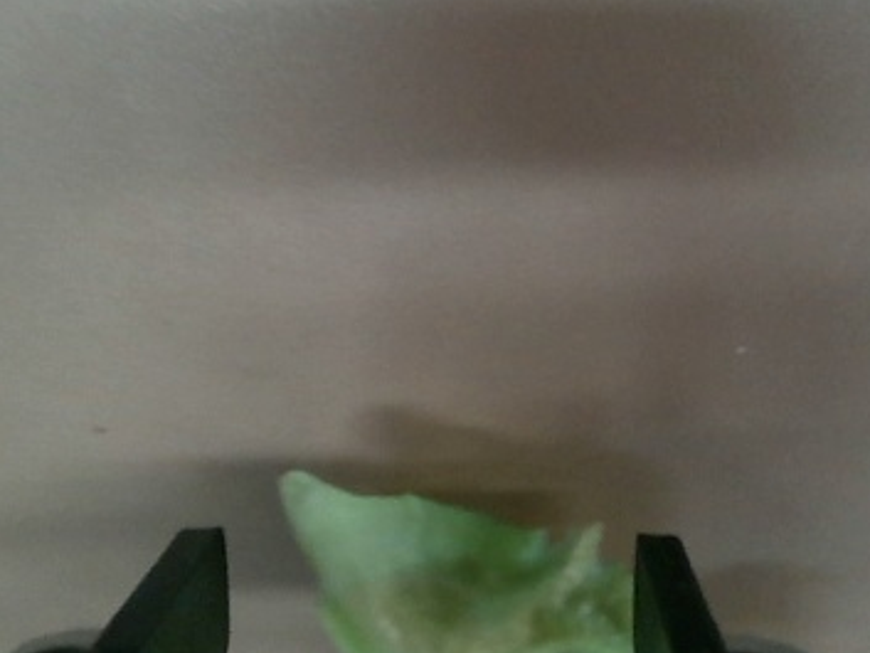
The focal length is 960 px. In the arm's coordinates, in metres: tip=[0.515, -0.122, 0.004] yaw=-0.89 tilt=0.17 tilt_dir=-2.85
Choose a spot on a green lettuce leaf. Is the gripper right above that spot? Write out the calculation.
Green lettuce leaf: at (479, 627)
Spot straight below the gripper: (436, 578)
Error right in the image ≈ 0.008 m
Error up in the image ≈ 0.001 m
Image right, in the arm's axes = (cos(yaw), sin(yaw)) = (cos(-0.89), sin(-0.89)) = (0.629, -0.777)
Image up, in the arm's axes = (-sin(yaw), cos(yaw)) = (0.777, 0.629)
Move = error right × image right + error up × image up = 0.008 × (0.629, -0.777) + 0.001 × (0.777, 0.629) = (0.006, -0.006) m
Target = tip + move = (0.515, -0.122) + (0.006, -0.006) = (0.521, -0.128) m
Length of the move = √(0.006² + (-0.006)²) = 0.008 m
Lined up (within 0.02 m)? 0.008 < 0.02, so yes
